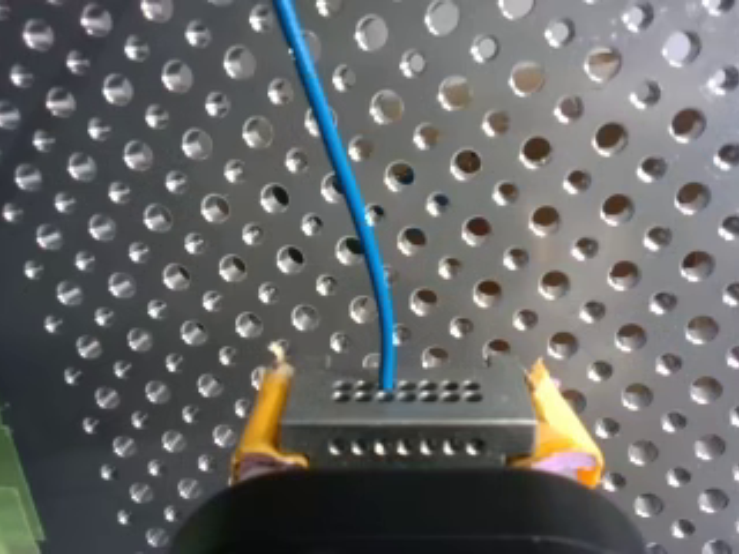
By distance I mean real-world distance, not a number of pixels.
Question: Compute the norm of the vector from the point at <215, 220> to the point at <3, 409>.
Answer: approximately 4.6 inches

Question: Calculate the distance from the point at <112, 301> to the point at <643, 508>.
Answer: approximately 7.6 inches

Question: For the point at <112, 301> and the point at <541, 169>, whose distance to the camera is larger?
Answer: the point at <112, 301>

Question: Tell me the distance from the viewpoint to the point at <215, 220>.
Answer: approximately 8.8 inches

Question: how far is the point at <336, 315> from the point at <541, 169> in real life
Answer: approximately 3.1 inches

